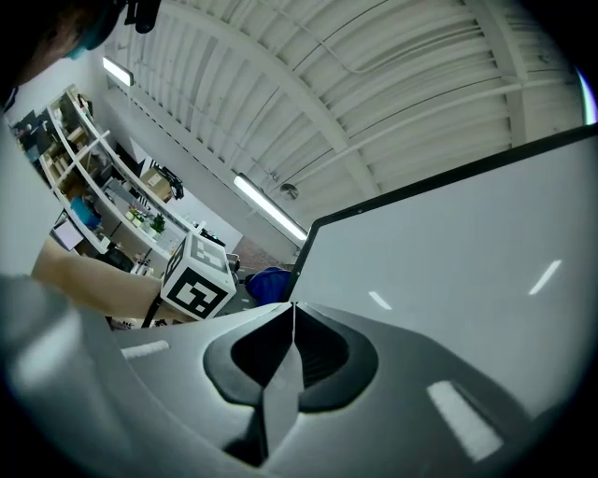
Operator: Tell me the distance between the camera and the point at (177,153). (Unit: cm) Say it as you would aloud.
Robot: One hundred seventy-nine centimetres.
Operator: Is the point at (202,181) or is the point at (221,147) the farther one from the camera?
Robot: The point at (202,181).
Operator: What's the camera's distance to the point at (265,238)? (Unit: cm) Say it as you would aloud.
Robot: Two hundred sixty-nine centimetres.
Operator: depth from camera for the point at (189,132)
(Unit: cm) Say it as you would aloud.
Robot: One hundred fifty-four centimetres.
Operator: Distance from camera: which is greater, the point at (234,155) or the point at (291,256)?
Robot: The point at (291,256).
